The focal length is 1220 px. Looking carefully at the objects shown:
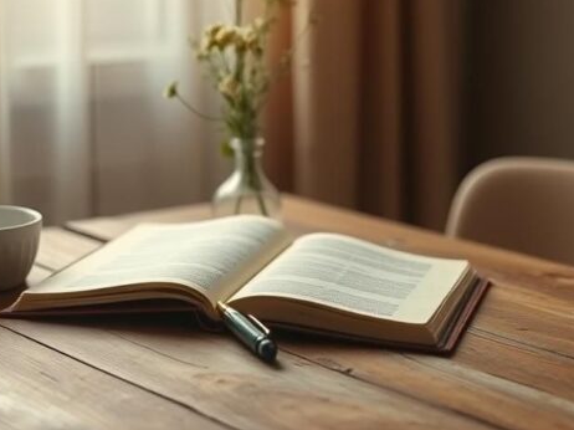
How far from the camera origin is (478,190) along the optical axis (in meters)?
1.78

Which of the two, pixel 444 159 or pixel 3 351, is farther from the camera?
pixel 444 159

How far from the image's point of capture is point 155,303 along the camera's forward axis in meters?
1.22

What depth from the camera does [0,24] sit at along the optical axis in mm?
2096

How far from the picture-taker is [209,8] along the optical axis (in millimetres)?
2381

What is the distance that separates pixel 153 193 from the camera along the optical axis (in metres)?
2.39

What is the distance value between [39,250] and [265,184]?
0.31m

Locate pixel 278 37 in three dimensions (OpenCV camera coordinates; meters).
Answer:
(-0.02, -0.36, 2.47)

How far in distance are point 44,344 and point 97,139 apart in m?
1.20

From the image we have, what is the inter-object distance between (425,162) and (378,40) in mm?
286

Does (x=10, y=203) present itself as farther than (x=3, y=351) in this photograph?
Yes

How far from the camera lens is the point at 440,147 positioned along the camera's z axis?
2.61m

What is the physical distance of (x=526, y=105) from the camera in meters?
2.72

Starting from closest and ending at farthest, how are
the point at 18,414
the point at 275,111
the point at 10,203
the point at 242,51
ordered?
the point at 18,414 < the point at 242,51 < the point at 10,203 < the point at 275,111

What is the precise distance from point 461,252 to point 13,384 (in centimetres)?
68

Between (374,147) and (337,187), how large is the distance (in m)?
0.15

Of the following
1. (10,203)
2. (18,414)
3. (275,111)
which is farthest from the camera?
(275,111)

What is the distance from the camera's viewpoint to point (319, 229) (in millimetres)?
1619

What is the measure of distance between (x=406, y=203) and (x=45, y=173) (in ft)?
2.78

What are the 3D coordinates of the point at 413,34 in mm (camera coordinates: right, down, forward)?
(268, -385, 2589)

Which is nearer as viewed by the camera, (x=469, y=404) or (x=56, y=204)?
(x=469, y=404)

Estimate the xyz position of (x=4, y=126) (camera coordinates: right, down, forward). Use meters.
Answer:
(-0.49, -0.16, 2.12)

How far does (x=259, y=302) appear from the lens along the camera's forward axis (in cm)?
117
